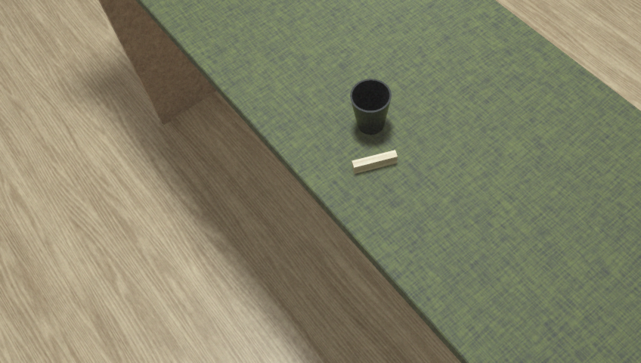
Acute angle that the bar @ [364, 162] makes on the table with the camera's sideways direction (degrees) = 14
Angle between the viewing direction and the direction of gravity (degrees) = 29
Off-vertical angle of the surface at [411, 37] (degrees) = 90
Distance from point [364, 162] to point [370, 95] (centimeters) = 11.9
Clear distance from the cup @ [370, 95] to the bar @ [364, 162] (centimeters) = 4.8
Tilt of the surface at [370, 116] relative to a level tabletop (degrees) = 84
